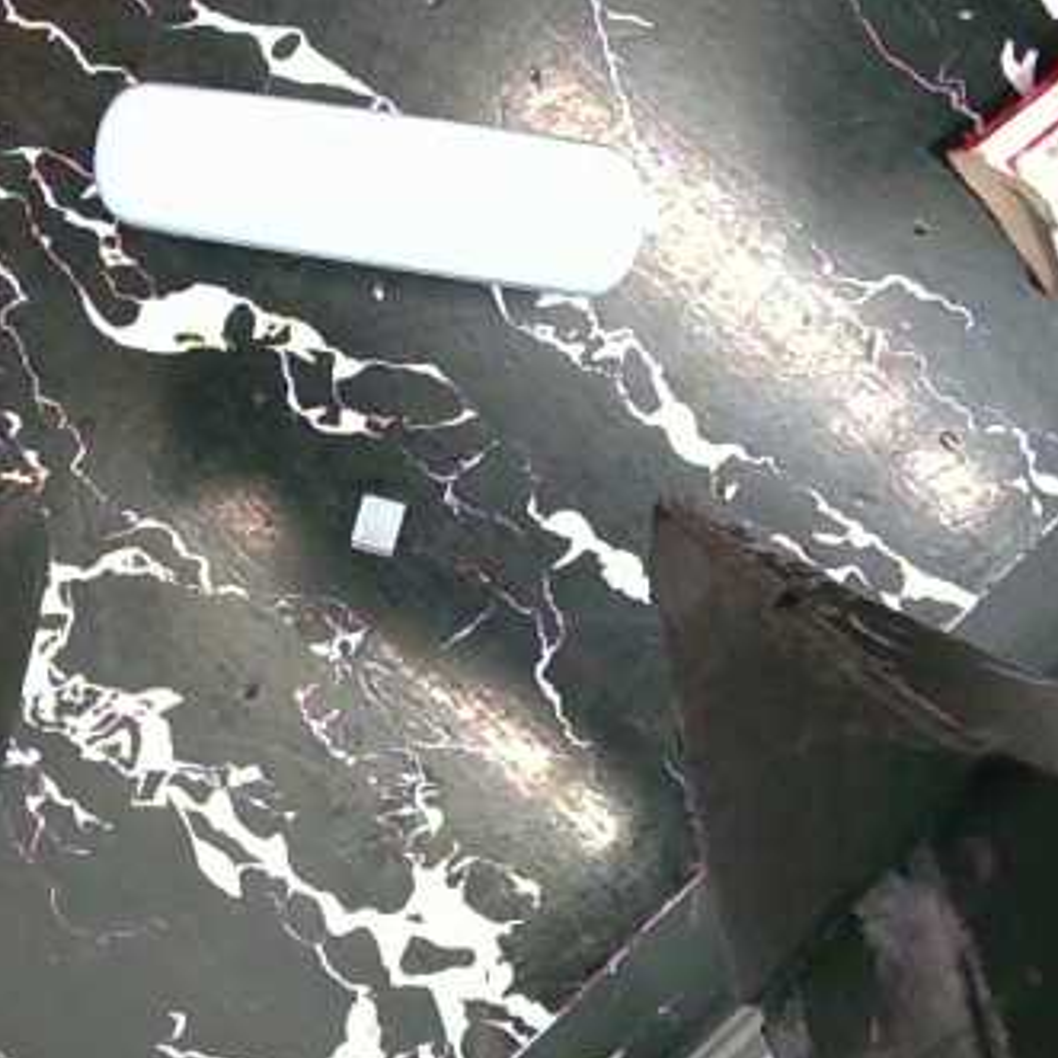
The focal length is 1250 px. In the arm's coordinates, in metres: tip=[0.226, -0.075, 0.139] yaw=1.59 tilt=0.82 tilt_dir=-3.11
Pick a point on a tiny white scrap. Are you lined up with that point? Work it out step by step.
Tiny white scrap: at (375, 529)
Where the gripper would land if lowered vertically: (354, 420)
Gap right in the picture ~ 0.006 m
Gap up in the picture ~ -0.025 m
Picture right, in the arm's axes = (cos(yaw), sin(yaw)) = (cos(1.59), sin(1.59)) = (-0.019, 1.000)
Picture up, in the arm's axes = (-sin(yaw), cos(yaw)) = (-1.000, -0.019)
Move = gap right * picture right + gap up * picture up = 0.006 * (-0.019, 1.000) + (-0.025) * (-1.000, -0.019) = (0.025, 0.006) m
Goal = tip + move = (0.226, -0.075) + (0.025, 0.006) = (0.251, -0.069) m
Distance to move = sqrt(0.025**2 + 0.006**2) = 0.026 m
Lined up (within 0.02 m)? 0.026 >= 0.02, so no
